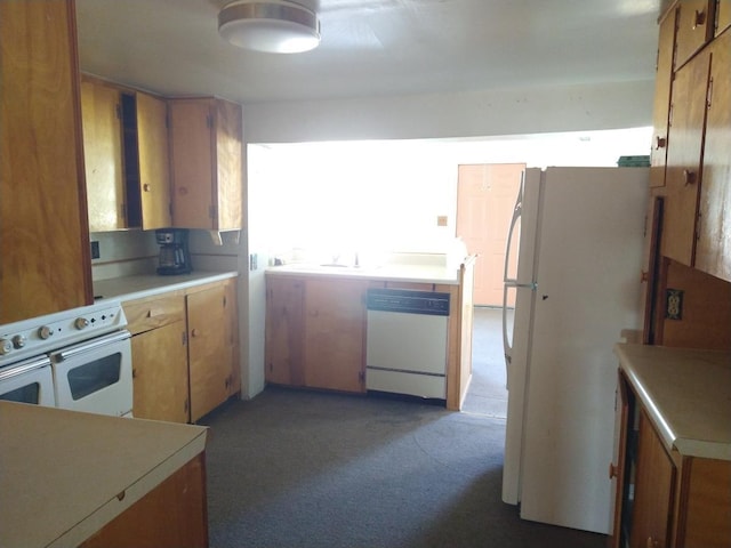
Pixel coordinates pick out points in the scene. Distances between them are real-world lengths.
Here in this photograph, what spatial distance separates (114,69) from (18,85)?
195 centimetres

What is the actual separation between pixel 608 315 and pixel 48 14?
2.17 metres

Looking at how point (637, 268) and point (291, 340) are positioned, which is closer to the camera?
point (637, 268)

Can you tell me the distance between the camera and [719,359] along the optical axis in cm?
176

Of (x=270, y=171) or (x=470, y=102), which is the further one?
(x=270, y=171)

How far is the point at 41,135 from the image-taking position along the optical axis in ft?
3.32

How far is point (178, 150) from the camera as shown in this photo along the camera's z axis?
10.9ft

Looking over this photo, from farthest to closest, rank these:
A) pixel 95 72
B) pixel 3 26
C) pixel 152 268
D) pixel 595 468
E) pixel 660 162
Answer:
pixel 152 268 > pixel 95 72 > pixel 595 468 > pixel 660 162 > pixel 3 26

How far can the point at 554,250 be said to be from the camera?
216cm

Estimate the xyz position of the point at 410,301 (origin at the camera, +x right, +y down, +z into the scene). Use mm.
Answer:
(327, 203, 3562)

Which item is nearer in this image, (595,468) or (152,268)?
(595,468)

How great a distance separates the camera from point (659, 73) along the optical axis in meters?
1.92

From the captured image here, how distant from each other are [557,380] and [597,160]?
15.8 ft

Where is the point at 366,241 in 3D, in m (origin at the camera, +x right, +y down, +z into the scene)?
(0.01, -0.32, 4.82)

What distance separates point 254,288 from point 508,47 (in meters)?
2.41

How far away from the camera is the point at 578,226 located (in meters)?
2.12

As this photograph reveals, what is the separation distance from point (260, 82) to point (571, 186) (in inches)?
72.8

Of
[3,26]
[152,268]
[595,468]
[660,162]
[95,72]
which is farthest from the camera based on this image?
[152,268]

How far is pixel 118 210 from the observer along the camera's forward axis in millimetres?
2959

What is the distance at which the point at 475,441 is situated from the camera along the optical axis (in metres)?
3.07

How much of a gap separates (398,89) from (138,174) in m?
1.69

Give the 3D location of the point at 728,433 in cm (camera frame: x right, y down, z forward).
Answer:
(89, 39, 121)

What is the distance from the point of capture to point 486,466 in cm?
278
